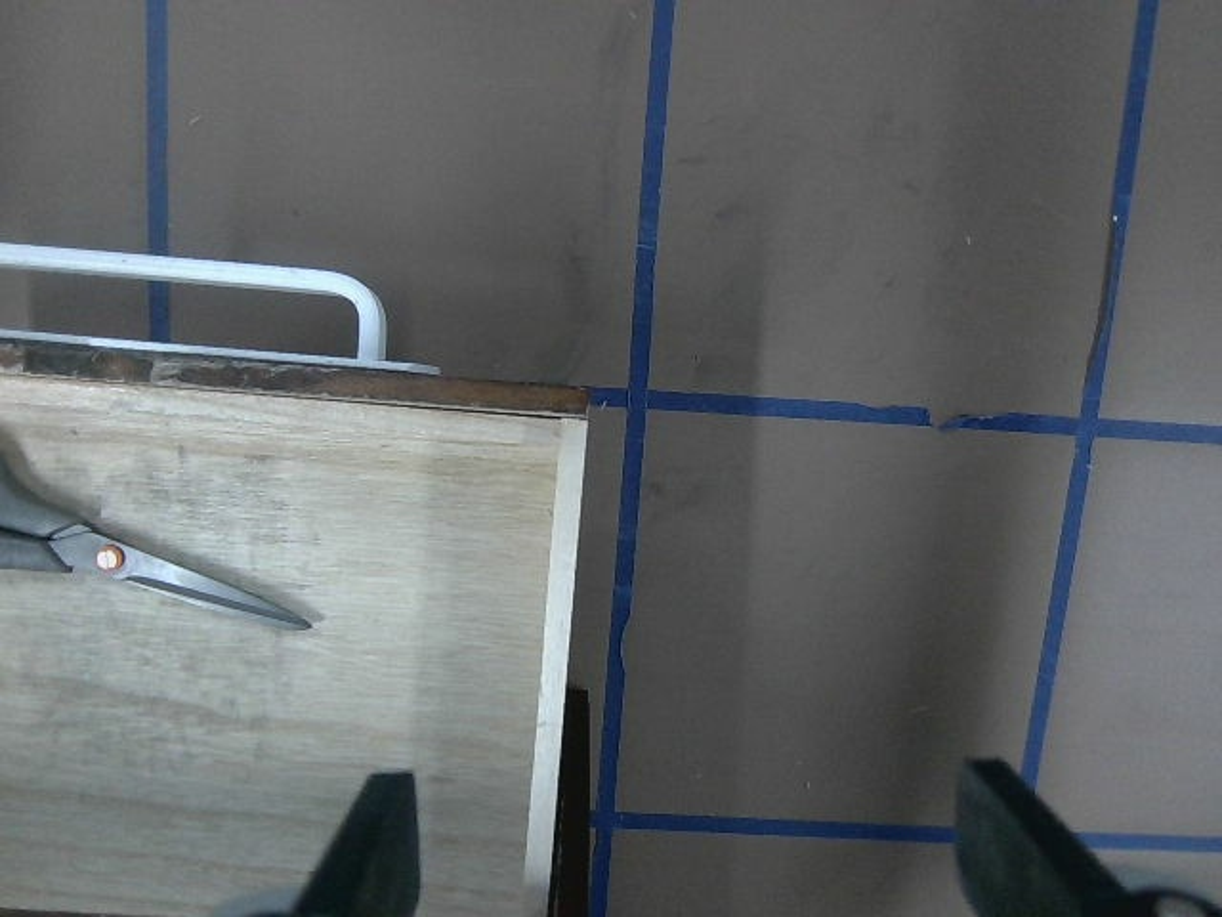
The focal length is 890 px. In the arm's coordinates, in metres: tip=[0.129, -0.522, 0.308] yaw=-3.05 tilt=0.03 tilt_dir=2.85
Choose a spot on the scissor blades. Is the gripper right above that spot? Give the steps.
Scissor blades: pixel (151, 562)
Spot straight below the gripper: (626, 504)
Gap right in the image ≈ -0.191 m
Gap up in the image ≈ 0.000 m
Image right, in the arm's axes = (cos(yaw), sin(yaw)) = (cos(-3.05), sin(-3.05)) = (-0.996, -0.091)
Image up, in the arm's axes = (-sin(yaw), cos(yaw)) = (0.091, -0.996)
Move = gap right * image right + gap up * image up = -0.191 * (-0.996, -0.091) + 0.000 * (0.091, -0.996) = (0.190, 0.017) m
Goal = tip + move = (0.129, -0.522) + (0.190, 0.017) = (0.319, -0.505) m
Length of the move = sqrt(0.190^2 + 0.017^2) = 0.191 m
Lined up (within 0.02 m)? 0.191 >= 0.02, so no
